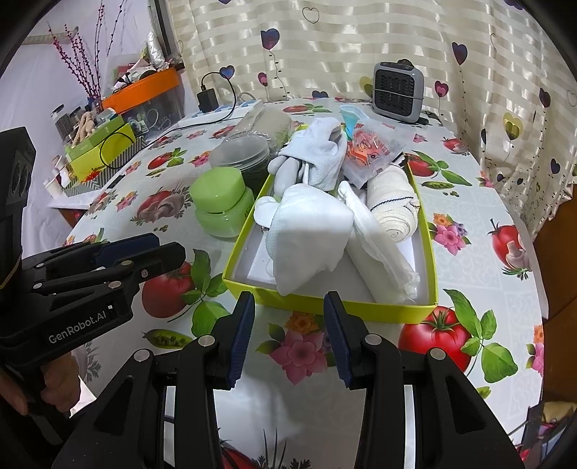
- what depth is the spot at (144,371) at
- approximately 2.2 inches
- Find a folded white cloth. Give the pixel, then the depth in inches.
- (310,231), 4.7 inches
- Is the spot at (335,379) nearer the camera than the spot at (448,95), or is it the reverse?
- the spot at (335,379)
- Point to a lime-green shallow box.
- (377,311)
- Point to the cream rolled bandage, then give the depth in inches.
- (395,202), 5.5 inches
